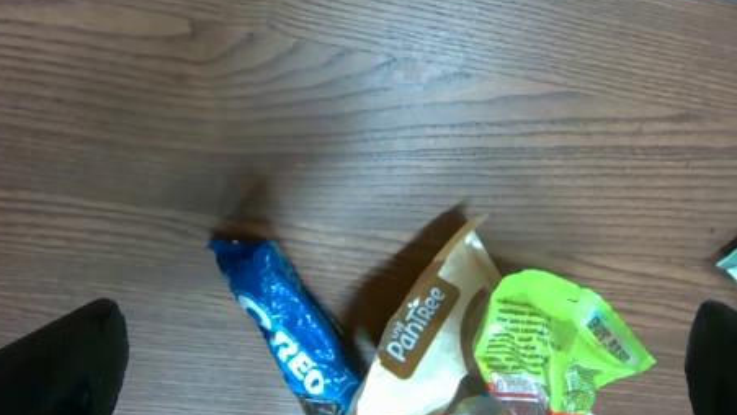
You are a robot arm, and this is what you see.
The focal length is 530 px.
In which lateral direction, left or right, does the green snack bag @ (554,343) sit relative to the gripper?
Right
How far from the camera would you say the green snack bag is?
0.310 metres
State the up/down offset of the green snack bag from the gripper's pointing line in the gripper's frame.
Down: 0.169 metres
